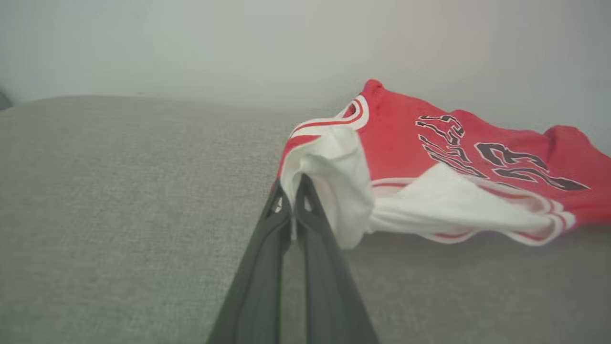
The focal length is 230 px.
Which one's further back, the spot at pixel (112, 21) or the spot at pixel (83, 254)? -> The spot at pixel (112, 21)
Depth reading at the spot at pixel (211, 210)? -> Roughly 0.167 metres
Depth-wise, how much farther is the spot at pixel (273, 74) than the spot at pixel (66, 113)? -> Roughly 0.180 metres
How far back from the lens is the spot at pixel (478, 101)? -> Roughly 0.438 metres
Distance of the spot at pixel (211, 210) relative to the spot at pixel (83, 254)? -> Roughly 0.076 metres
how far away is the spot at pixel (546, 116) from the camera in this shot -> Roughly 0.453 metres
